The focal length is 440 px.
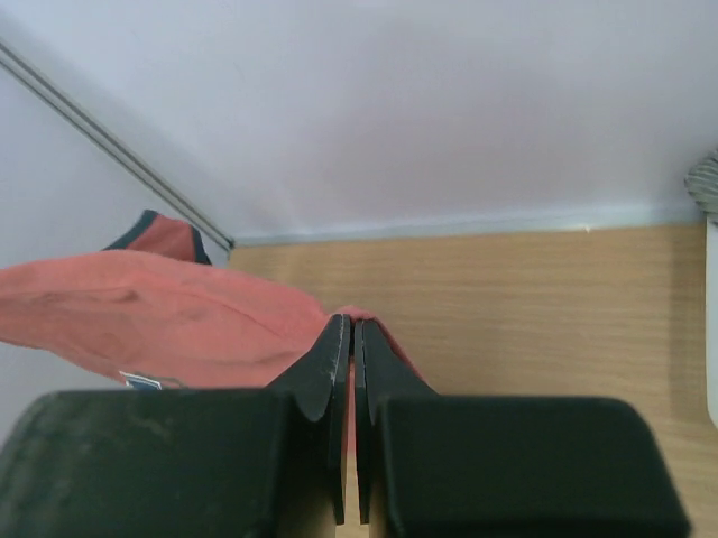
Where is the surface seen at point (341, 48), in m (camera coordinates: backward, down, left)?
(-0.550, -0.277, 0.024)

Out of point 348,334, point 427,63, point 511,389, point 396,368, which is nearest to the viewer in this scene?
point 396,368

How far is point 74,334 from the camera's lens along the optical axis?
0.802 feet

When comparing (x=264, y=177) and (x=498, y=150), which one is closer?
(x=498, y=150)

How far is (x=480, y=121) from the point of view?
590 millimetres

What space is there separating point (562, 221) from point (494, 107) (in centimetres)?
23.4

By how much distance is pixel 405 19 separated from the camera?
0.496m

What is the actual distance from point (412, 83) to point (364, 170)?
19.7 centimetres

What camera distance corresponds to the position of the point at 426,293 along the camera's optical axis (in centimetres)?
73.5

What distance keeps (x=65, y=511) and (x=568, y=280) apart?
0.682m

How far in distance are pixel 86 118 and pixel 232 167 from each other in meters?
0.283

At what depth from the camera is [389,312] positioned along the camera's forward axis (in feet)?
2.454

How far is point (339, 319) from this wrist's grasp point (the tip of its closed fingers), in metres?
0.018

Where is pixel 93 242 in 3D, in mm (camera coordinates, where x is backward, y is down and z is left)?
(-844, -50, 517)

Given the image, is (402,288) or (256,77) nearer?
(256,77)

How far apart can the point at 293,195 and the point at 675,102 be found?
61.2cm

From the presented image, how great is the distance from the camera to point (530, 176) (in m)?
0.649

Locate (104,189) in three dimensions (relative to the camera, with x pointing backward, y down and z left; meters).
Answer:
(-0.862, -0.155, 0.506)

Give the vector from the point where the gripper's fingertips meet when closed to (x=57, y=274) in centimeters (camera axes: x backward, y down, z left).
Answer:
(-8.5, -1.5, 16.0)

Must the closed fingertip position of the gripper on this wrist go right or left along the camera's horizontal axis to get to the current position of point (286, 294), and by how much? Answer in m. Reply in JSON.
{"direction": "left", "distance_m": 0.030}

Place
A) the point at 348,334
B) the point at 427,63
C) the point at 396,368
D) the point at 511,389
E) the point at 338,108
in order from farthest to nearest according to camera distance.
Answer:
the point at 338,108
the point at 511,389
the point at 427,63
the point at 348,334
the point at 396,368

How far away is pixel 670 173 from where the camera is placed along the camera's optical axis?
577mm

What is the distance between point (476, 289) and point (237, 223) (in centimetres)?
59.0

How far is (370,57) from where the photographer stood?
1.805 feet

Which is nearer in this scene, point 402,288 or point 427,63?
point 427,63

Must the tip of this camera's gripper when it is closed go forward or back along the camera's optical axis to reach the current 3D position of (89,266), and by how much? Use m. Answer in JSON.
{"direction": "forward", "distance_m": 0.080}

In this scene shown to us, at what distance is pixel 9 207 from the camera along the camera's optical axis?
727 mm
